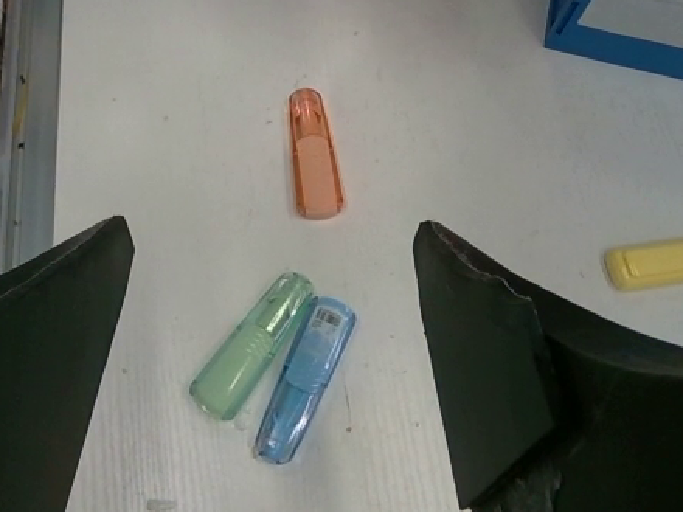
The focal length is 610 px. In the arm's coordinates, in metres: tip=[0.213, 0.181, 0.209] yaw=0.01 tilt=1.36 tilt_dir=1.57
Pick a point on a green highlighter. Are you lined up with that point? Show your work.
Green highlighter: pixel (228, 377)
Where the gripper would land if lowered vertically: (280, 365)
Gap right in the picture ~ -0.026 m
Gap up in the picture ~ -0.008 m
Picture right, in the arm's axes = (cos(yaw), sin(yaw)) = (cos(0.01), sin(0.01)) = (1.000, 0.010)
Picture up, in the arm's axes = (-sin(yaw), cos(yaw)) = (-0.010, 1.000)
Move = gap right * picture right + gap up * picture up = -0.026 * (1.000, 0.010) + (-0.008) * (-0.010, 1.000) = (-0.026, -0.008) m
New position = tip + move = (0.213, 0.181) + (-0.026, -0.008) = (0.187, 0.173) m
Distance to move = sqrt((-0.026)**2 + (-0.008)**2) = 0.027 m
Lined up (within 0.02 m)? 0.027 >= 0.02, so no
